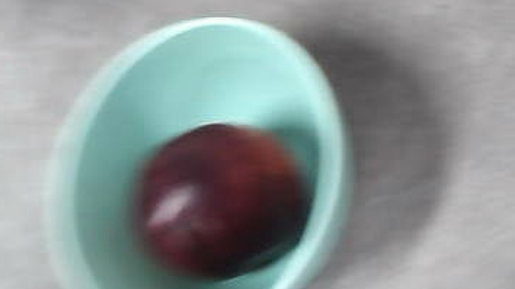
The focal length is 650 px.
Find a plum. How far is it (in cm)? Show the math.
Pixel: (223, 204)
Opposite edges: (143, 239), (295, 163)
Size in pixels = sqrt((295 - 143)^2 + (239 - 163)^2) = 170 px
True size: about 6.5 cm
Depth = focal length * true size / size in pixels = 650 * 6.5 / 170 = 24.9 cm
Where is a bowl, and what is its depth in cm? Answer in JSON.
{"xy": [197, 73], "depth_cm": 28.0}
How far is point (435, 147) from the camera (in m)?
0.255
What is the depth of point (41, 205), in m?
0.346
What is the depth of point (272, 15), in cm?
30.3
